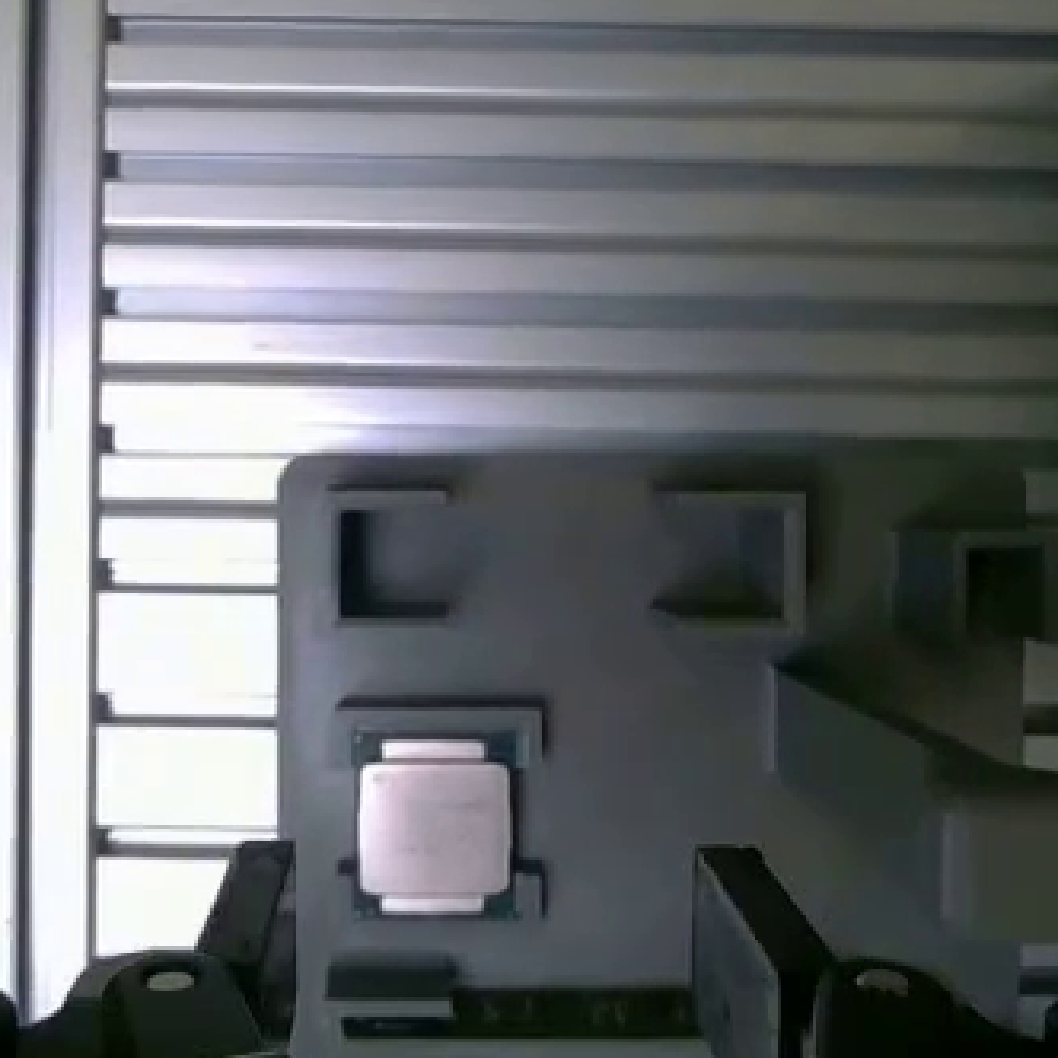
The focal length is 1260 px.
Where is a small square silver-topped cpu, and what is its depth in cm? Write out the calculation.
Location: (431, 817)
Endpoints: (358, 838), (511, 838)
Span in pixels = 511 - 358 = 153 px
True span: about 4.3 cm
Depth = focal length * true span / span in pixels = 1260 * 4.3 / 153 = 35.4 cm
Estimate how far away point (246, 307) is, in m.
0.371
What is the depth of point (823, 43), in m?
0.368
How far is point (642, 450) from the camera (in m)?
0.370
